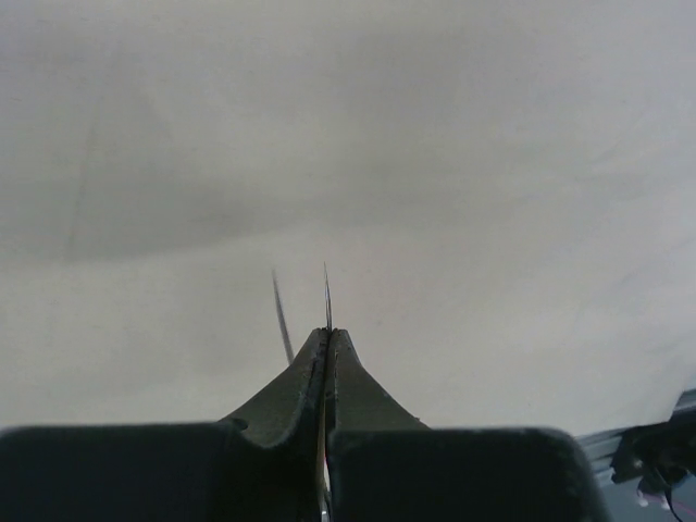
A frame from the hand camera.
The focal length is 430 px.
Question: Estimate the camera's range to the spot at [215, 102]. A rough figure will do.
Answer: 17 centimeters or so.

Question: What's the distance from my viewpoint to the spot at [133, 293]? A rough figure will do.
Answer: 19 centimeters, roughly.

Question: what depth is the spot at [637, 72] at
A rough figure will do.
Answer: Maybe 22 centimeters.

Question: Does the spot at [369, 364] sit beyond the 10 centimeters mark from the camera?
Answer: yes

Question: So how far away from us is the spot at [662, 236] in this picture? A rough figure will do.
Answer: Depth: 29 centimeters.

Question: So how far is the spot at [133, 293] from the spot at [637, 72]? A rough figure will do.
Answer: That's roughly 28 centimeters.

